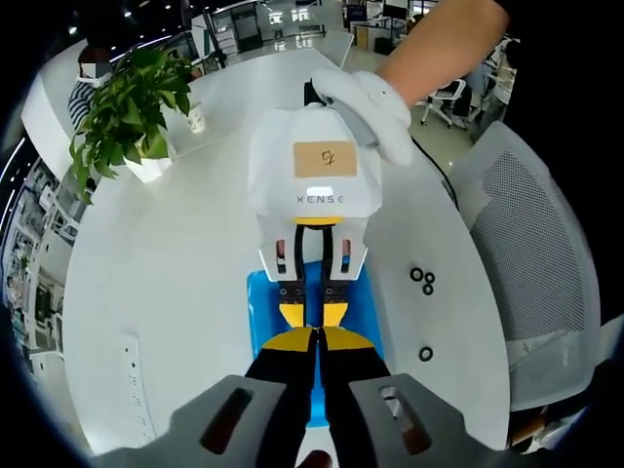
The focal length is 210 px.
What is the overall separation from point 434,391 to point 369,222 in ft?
0.817

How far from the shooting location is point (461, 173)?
10.90 inches

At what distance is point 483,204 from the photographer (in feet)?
0.826

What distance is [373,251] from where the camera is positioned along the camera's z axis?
0.860 ft

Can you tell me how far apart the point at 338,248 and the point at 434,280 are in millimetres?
164

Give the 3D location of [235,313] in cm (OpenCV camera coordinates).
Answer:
(-10.4, 10.2, 23.7)

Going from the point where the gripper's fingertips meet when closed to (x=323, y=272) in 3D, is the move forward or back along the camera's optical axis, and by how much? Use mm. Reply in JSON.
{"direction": "forward", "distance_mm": 51}

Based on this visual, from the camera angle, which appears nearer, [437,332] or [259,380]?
[259,380]

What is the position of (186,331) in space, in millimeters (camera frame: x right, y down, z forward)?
(-183, 137, 225)

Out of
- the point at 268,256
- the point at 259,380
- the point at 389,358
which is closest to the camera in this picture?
the point at 259,380

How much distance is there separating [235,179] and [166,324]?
280 millimetres

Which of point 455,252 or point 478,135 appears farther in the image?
point 478,135

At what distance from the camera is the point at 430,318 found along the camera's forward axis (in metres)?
0.210

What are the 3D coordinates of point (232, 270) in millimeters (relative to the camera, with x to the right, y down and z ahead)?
(-116, 51, 267)

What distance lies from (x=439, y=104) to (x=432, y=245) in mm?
2168

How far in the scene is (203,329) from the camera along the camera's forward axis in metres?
0.227

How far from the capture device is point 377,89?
0.065m

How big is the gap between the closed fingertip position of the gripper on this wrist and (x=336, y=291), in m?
0.052

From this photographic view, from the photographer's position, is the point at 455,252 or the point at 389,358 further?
the point at 455,252

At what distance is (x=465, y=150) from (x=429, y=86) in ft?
6.118

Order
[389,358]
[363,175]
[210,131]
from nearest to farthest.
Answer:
[363,175] < [389,358] < [210,131]

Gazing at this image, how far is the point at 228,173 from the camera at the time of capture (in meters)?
0.365

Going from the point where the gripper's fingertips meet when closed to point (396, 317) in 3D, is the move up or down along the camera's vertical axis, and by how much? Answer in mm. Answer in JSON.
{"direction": "down", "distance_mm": 41}

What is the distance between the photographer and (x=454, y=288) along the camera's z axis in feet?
0.730

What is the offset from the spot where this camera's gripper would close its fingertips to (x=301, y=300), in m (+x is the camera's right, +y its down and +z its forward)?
(-0.015, -0.003, 0.050)

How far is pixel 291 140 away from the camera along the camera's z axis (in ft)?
0.251

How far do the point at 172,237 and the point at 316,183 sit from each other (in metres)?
0.347
